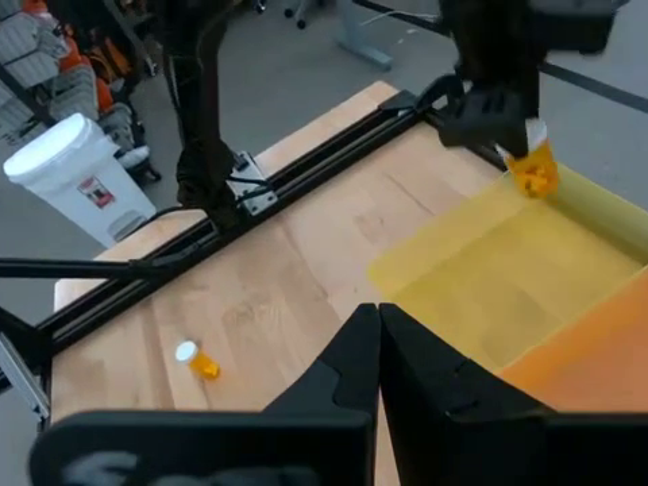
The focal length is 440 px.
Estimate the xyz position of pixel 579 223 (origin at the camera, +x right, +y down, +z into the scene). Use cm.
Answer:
(29.7, -2.3, 49.7)

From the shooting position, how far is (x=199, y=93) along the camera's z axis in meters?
0.497

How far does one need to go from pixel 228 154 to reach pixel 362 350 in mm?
606

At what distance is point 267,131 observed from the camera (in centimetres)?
264.7

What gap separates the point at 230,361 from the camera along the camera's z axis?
56.5cm

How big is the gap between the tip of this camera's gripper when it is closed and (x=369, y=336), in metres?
0.025

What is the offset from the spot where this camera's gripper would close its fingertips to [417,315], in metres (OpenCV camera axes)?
(0.097, 0.065, 0.397)

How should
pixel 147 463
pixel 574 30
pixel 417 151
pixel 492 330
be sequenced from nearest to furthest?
pixel 147 463
pixel 574 30
pixel 492 330
pixel 417 151

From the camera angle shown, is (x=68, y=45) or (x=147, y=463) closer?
(x=147, y=463)

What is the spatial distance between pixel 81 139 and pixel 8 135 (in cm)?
64.4

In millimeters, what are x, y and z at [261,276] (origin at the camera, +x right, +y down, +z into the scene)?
(-92, 49, 644)

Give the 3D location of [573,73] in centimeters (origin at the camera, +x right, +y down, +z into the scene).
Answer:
(113.3, -77.1, 194.8)

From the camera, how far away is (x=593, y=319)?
378 mm

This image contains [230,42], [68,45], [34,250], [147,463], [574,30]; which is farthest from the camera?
[230,42]

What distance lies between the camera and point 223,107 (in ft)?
10.198

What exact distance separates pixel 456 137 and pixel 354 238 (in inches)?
12.38

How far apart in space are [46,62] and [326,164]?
2.196 m

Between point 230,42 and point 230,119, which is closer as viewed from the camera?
point 230,119

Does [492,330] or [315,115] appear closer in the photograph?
[492,330]

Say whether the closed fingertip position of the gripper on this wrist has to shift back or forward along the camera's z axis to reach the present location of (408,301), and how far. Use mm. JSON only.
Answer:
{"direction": "forward", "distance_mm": 413}

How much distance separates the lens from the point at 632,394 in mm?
374

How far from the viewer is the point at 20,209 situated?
122.43 inches

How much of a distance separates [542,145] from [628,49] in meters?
2.077

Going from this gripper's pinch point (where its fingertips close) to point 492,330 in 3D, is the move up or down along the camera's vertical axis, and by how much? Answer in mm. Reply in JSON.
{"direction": "down", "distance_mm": 74}

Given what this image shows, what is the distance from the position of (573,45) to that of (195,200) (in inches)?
20.57

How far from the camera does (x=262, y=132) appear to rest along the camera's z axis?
2661mm

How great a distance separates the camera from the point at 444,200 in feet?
1.984
